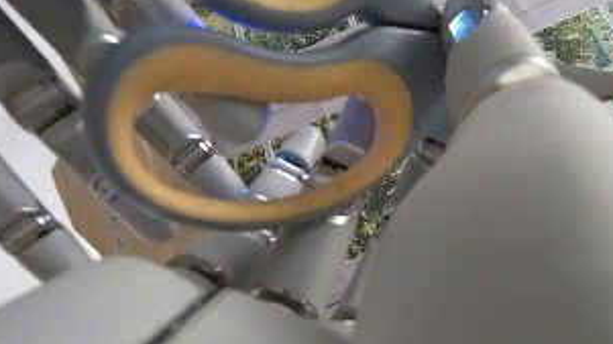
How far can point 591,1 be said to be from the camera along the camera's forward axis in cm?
69.6

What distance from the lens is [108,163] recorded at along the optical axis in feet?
0.324

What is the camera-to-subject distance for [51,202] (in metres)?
0.334

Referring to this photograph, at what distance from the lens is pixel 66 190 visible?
413mm
